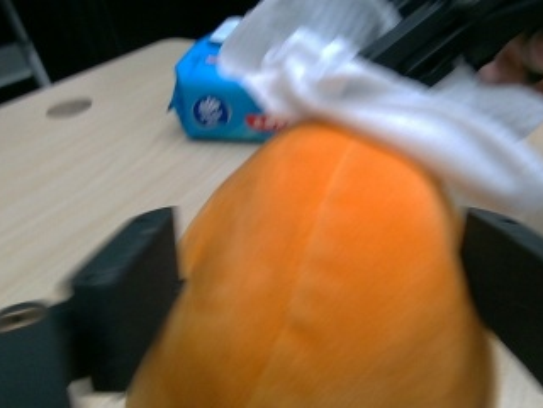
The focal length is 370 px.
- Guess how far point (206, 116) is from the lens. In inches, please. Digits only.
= 12.7
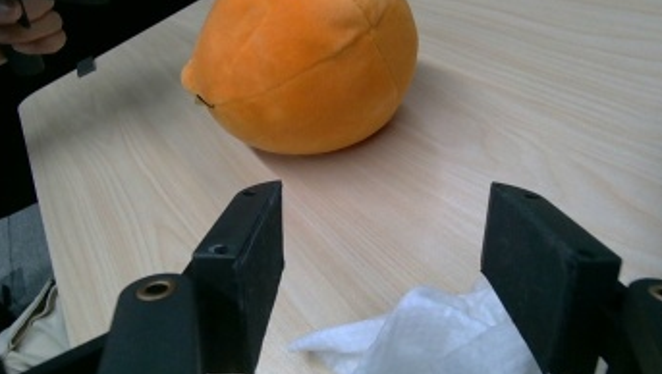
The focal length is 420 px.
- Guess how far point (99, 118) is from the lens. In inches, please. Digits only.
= 16.1
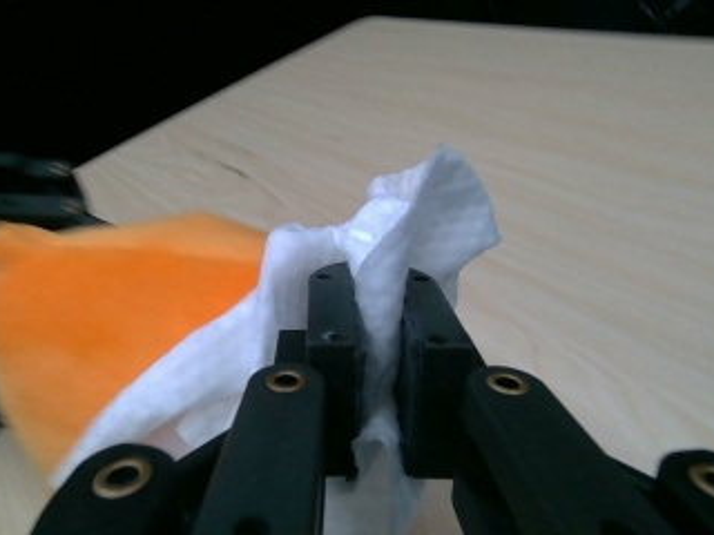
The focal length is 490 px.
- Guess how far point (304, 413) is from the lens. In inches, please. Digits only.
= 2.4
